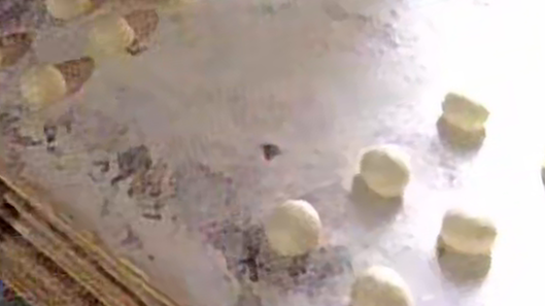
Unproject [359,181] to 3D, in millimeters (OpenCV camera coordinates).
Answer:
(56, 19, 543)

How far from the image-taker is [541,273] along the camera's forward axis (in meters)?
0.517

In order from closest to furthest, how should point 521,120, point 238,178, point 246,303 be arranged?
point 246,303
point 238,178
point 521,120

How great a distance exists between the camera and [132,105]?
0.568 meters

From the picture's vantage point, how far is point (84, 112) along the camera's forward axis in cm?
56.3

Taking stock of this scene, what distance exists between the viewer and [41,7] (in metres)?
0.624

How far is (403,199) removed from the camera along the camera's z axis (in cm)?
53.5

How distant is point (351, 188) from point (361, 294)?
8.8 centimetres

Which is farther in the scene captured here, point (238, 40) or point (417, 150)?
point (238, 40)

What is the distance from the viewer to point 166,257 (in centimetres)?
49.5

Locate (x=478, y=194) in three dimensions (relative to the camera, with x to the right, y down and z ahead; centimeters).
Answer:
(13.4, 2.6, 55.0)

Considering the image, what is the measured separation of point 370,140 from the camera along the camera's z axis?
574mm

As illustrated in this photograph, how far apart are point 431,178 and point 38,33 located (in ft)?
1.023

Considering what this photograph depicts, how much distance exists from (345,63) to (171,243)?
0.698 ft

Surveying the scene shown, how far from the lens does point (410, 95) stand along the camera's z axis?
61.1 centimetres

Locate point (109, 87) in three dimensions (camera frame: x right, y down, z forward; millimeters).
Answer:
(-119, -48, 579)

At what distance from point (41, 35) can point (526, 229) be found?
0.373 m

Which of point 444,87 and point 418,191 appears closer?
point 418,191

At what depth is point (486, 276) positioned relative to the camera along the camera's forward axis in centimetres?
51.0

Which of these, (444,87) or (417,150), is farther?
(444,87)

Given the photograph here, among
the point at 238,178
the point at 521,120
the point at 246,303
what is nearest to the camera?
the point at 246,303

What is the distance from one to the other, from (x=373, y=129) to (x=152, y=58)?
0.172m

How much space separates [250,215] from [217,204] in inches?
0.89
